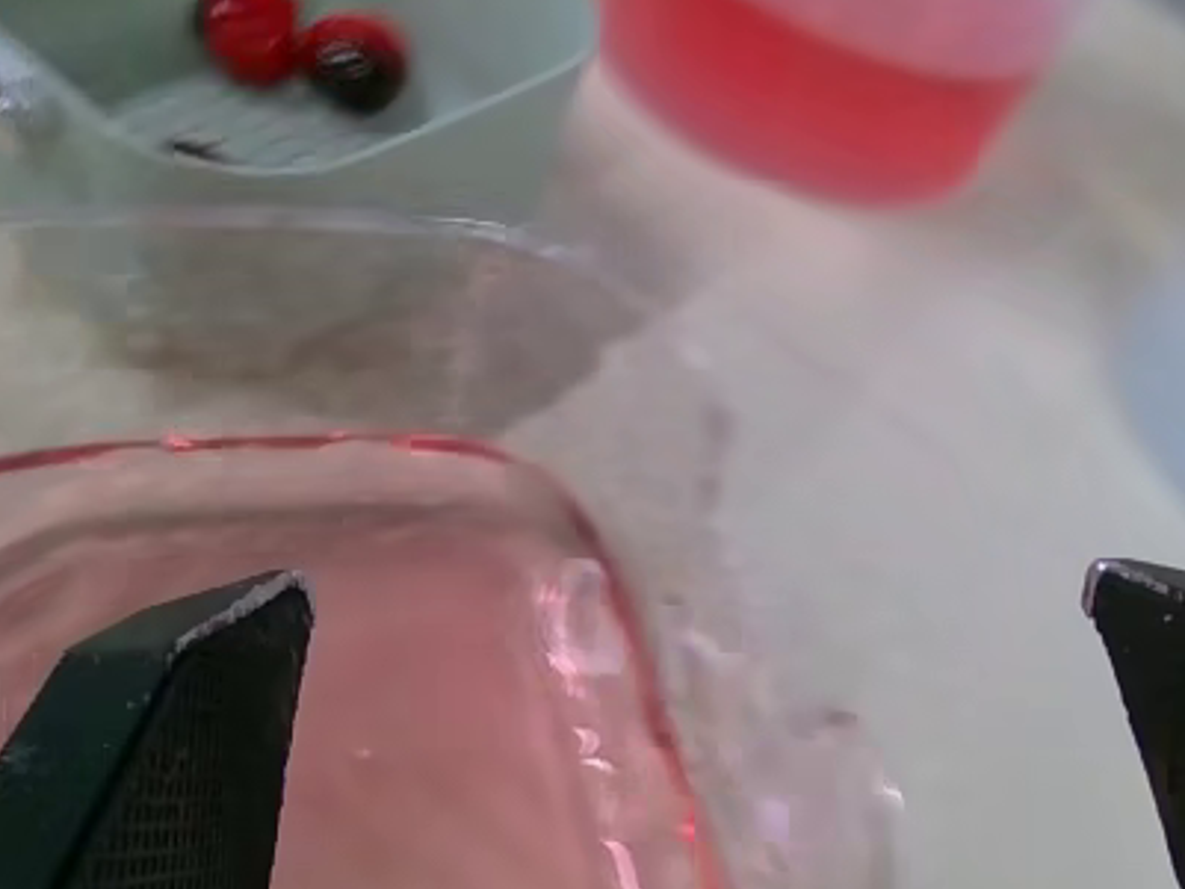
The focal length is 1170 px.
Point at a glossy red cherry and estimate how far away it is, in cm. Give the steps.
Location: (240, 16)
Edge pixels: (196, 29), (294, 29)
Size in the image = 294 - 196 = 98 px
Real size ≈ 2.7 cm
Distance = focal length · real size / size in the image = 1170 · 2.7 / 98 = 32.2 cm
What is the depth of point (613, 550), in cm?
26.4
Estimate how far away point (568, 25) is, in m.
0.30
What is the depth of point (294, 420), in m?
0.26
